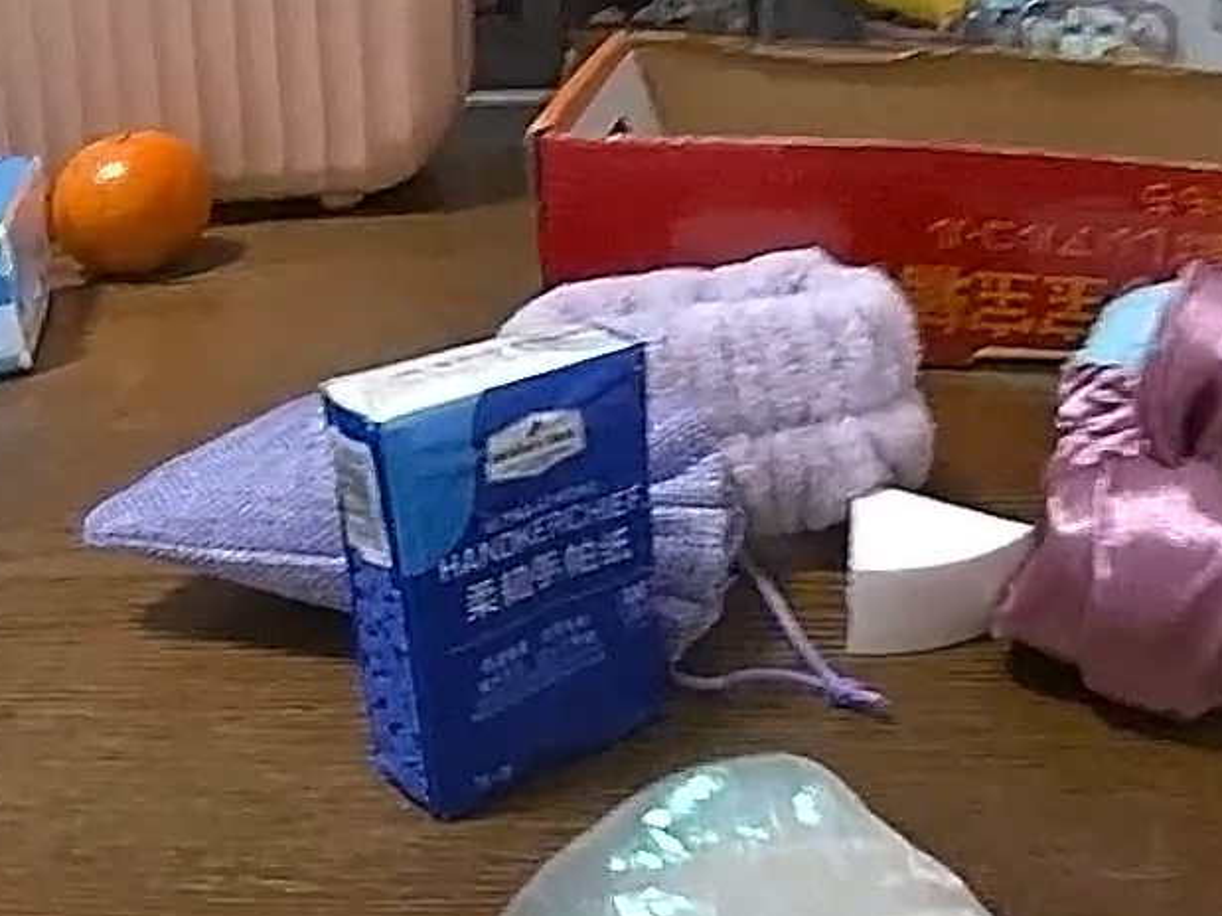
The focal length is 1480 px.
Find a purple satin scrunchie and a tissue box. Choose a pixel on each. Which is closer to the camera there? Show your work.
Purple satin scrunchie: at (1163, 581), depth: about 25.8 cm
Tissue box: at (494, 474), depth: about 23.4 cm
Comparison: 23.4 < 25.8
Answer: tissue box
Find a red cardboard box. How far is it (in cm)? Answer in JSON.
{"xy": [1009, 190], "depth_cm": 41.0}
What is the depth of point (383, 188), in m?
0.606
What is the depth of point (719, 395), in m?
0.315
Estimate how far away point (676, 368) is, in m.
0.316
